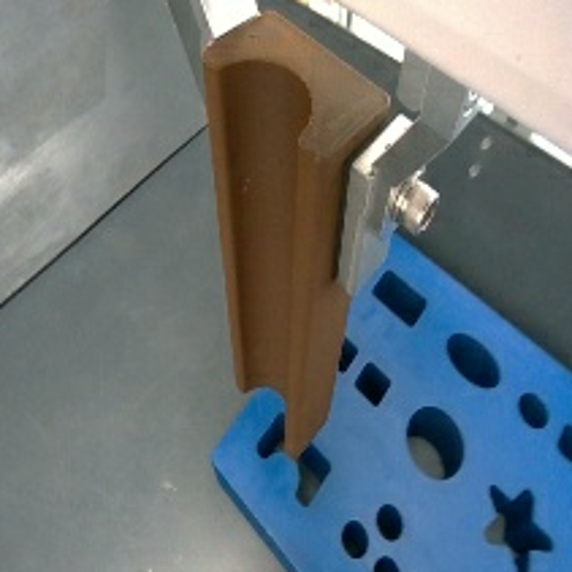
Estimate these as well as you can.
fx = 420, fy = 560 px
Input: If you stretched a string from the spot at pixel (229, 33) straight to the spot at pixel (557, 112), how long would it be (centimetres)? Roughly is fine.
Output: roughly 9 cm
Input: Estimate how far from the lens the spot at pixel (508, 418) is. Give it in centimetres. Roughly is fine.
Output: roughly 33 cm
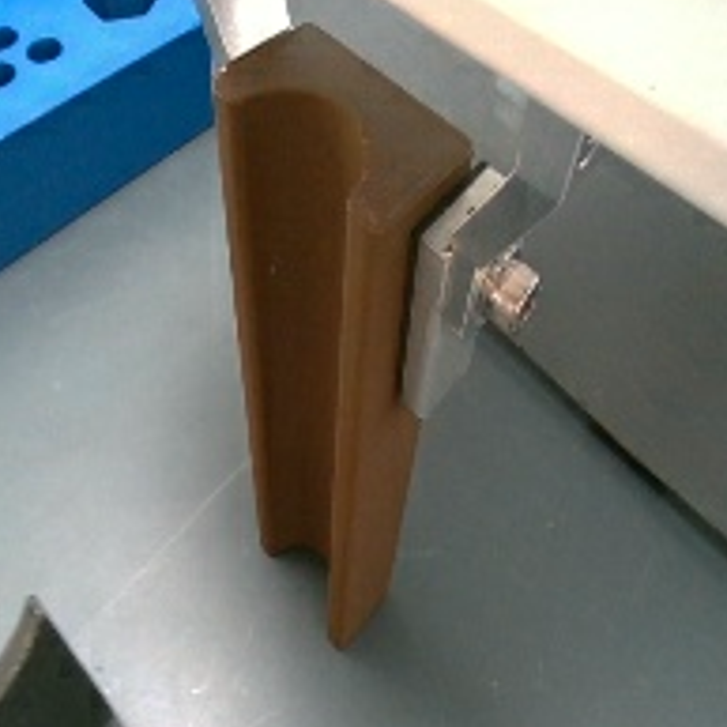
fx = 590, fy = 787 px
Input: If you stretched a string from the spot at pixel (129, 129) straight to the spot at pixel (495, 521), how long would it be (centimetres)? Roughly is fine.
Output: roughly 24 cm
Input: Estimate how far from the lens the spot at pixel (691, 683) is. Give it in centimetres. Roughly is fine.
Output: roughly 22 cm
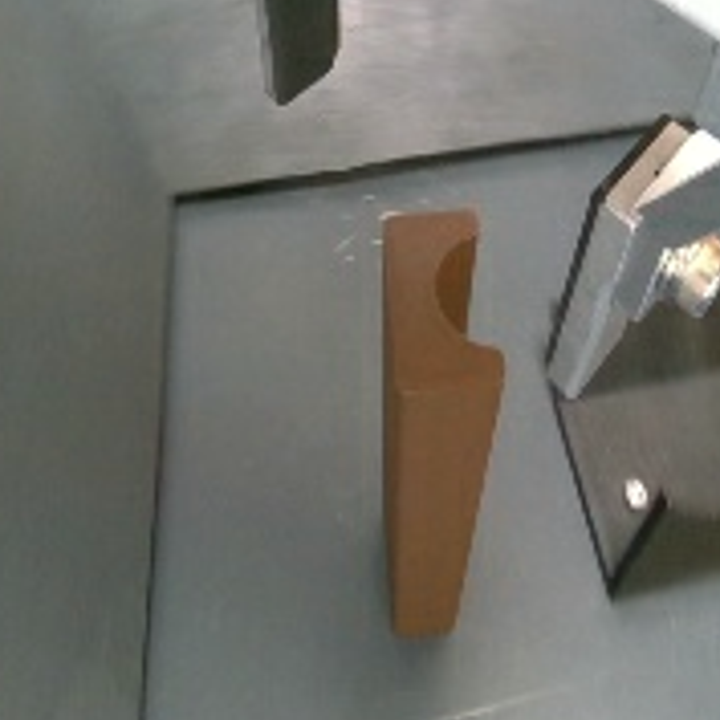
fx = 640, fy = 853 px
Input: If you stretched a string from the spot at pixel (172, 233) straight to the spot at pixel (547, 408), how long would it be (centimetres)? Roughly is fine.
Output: roughly 24 cm
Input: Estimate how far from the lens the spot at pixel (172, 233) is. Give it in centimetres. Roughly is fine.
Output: roughly 40 cm
